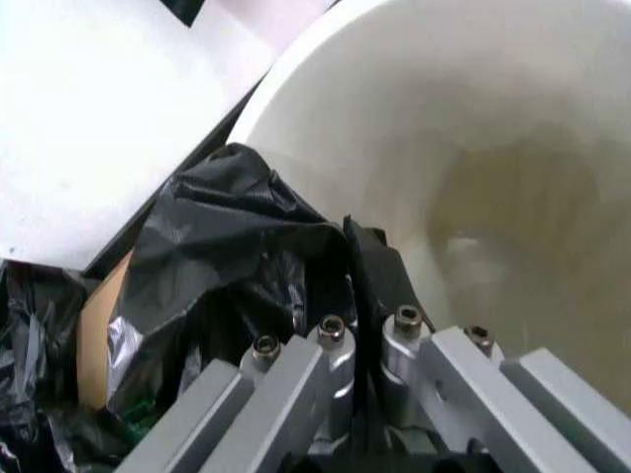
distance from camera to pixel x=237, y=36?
17.4 inches.

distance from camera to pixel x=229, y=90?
19.9 inches.

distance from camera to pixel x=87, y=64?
15.9 inches.

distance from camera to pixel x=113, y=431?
21.7 inches.

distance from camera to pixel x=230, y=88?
19.9 inches.

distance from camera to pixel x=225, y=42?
17.4 inches.

